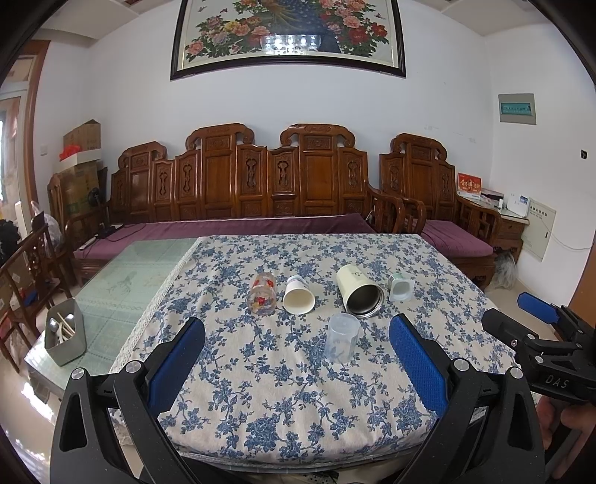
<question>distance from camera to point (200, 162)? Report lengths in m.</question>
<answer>1.45 m</answer>
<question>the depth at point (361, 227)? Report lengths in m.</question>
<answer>1.34 m</answer>
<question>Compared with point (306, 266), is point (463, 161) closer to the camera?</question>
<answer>nope</answer>
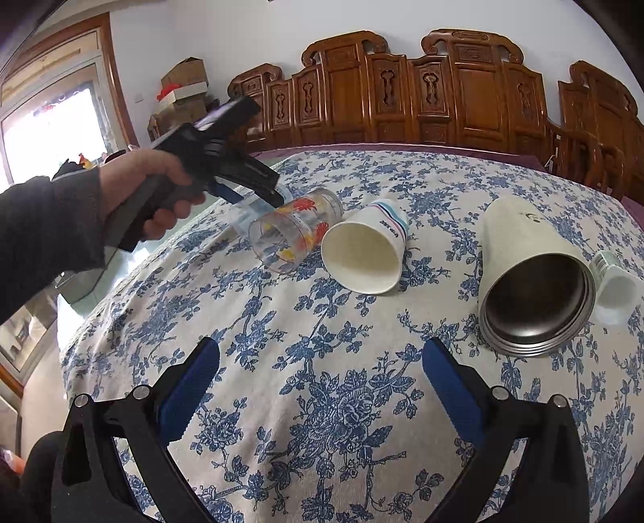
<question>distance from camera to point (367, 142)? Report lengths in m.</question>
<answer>1.16 m</answer>
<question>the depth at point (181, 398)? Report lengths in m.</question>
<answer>0.07 m</answer>
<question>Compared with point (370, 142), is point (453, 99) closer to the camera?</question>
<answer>yep</answer>
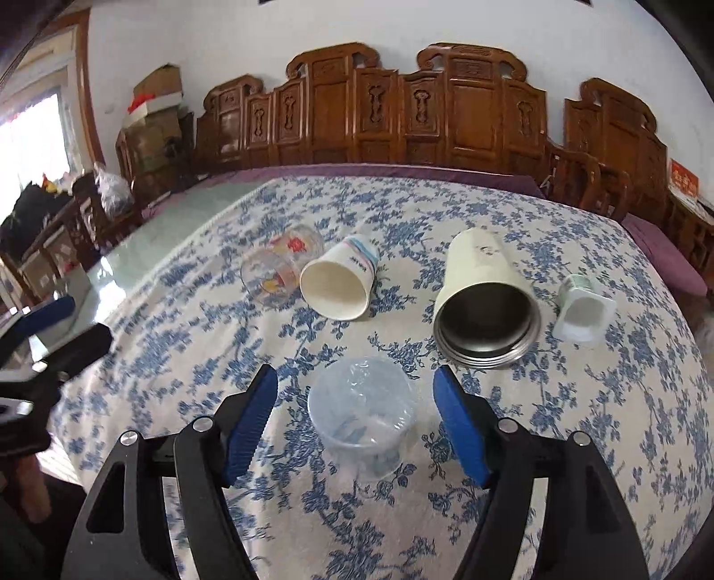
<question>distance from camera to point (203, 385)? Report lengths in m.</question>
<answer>0.23 m</answer>
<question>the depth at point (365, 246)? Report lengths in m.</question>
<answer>0.30 m</answer>
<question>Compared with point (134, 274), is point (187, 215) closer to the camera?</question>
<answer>nope</answer>
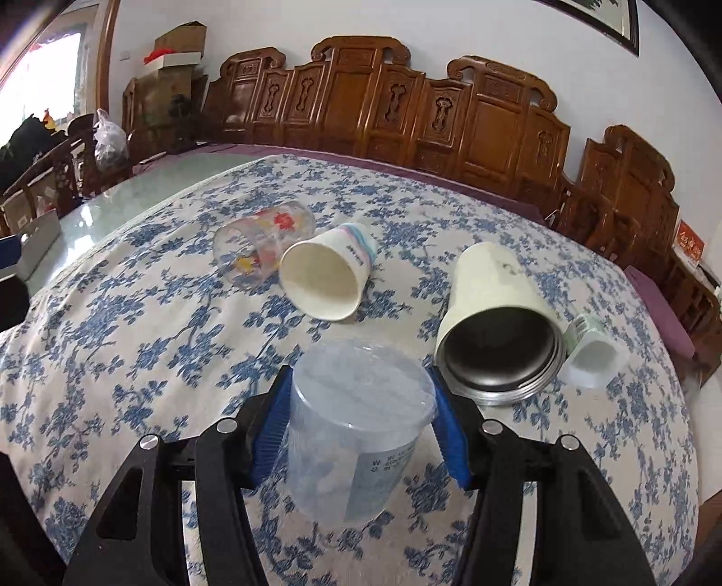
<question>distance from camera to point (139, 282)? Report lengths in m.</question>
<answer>0.24 m</answer>
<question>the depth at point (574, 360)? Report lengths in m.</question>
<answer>0.20 m</answer>
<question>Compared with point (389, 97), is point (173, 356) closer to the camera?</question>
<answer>yep</answer>
